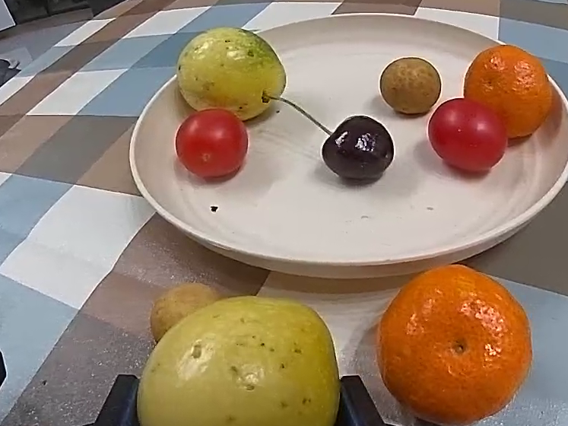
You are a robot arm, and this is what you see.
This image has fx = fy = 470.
**Would you mind estimating how wide the dark cherry at (357,151) is?
A) 2.5 cm B) 4.9 cm**
A

**How wide is the tomato at (214,140) where the fingers would close on it?
A) 5.9 cm B) 3.0 cm**
B

**Which of the yellow-green round fruit at (239,387) and the tomato at (214,140) is at the front, depth-wise?
A) the tomato B) the yellow-green round fruit**
B

